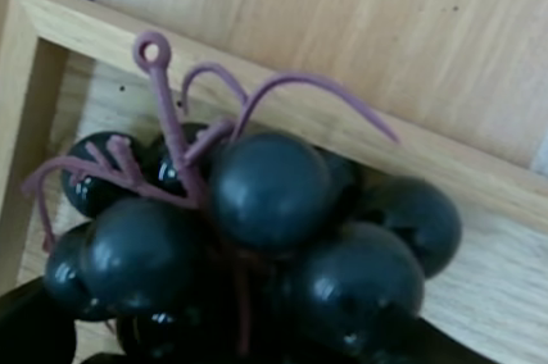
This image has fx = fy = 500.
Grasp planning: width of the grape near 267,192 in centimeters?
1.9
